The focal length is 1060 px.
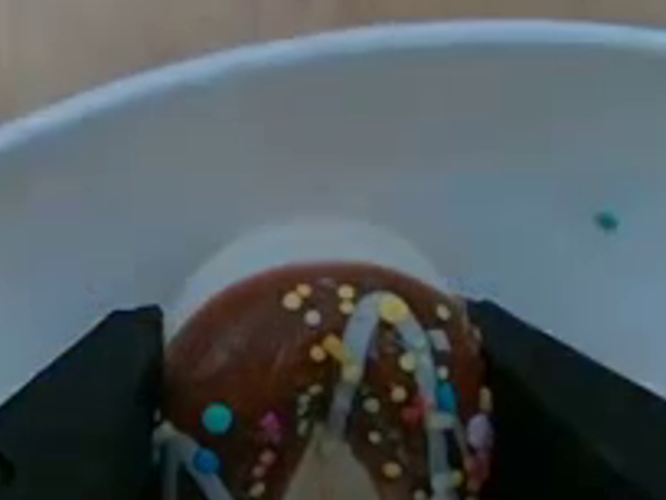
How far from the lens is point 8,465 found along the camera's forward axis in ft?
0.227

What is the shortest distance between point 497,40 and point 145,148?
0.032 meters

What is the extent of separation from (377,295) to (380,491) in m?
0.016

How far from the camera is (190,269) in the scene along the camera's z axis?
0.325 feet

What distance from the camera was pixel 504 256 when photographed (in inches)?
4.11

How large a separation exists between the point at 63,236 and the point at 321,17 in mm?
33

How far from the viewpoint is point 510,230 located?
0.103 m

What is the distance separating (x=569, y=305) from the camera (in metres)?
0.108

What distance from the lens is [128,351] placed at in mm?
91

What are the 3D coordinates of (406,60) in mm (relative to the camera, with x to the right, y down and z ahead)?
(6, -16, 92)

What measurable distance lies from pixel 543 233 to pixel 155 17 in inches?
1.69

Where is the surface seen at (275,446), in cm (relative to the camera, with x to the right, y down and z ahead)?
(-0.5, 1.6, 8.7)

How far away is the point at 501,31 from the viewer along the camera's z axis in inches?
3.61

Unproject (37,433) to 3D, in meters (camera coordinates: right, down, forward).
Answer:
(-0.021, 0.013, 0.074)

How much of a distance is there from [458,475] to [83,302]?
0.122 feet

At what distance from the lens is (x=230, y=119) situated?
0.092m

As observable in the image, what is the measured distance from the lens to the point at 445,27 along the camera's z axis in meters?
0.091
